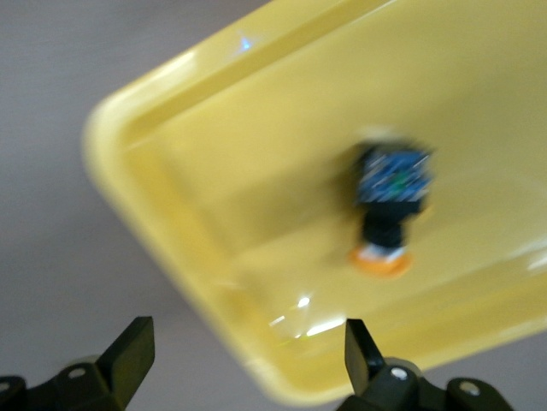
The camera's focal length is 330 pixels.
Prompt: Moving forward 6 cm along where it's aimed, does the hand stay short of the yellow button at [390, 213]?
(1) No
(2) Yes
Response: (1) No

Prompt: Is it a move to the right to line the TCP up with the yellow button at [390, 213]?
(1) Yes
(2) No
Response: (1) Yes

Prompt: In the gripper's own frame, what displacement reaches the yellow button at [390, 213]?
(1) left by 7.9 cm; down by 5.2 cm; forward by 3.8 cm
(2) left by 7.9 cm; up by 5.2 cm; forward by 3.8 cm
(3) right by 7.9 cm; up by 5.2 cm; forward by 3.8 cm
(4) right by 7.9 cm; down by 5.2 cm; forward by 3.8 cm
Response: (3) right by 7.9 cm; up by 5.2 cm; forward by 3.8 cm

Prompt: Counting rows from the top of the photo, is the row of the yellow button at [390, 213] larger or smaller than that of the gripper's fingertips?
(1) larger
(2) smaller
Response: (2) smaller

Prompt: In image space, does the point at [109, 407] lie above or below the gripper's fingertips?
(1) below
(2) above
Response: (1) below

